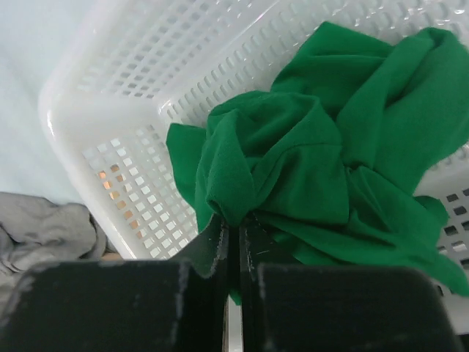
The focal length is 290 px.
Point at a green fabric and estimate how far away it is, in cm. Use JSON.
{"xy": [326, 154], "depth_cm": 16.1}
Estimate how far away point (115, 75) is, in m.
0.224
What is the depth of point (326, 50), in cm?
19.4
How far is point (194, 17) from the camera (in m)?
0.205
